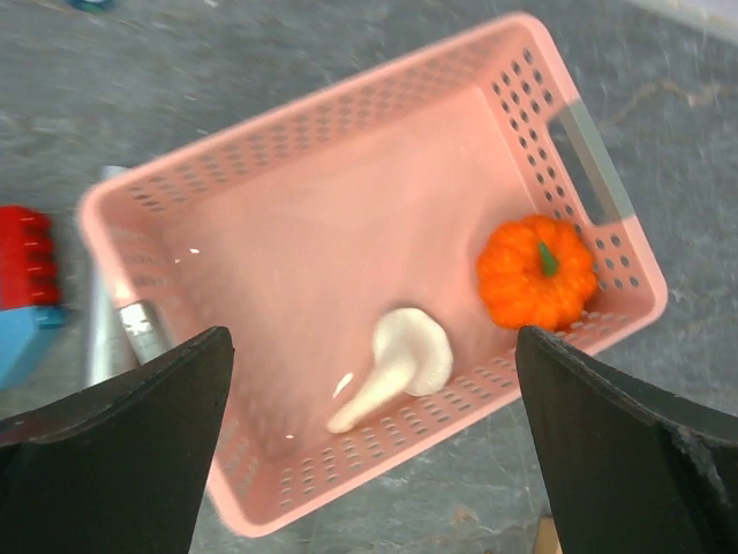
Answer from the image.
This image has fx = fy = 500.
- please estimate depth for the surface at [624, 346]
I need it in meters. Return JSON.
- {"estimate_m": 0.390}
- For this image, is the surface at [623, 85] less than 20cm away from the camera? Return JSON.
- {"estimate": false}
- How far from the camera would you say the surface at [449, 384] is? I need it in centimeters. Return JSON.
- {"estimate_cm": 35.0}
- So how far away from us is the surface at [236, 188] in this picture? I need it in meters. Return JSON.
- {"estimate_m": 0.356}
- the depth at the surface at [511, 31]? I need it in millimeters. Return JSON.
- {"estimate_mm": 311}
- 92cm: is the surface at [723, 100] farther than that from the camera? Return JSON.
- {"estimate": false}
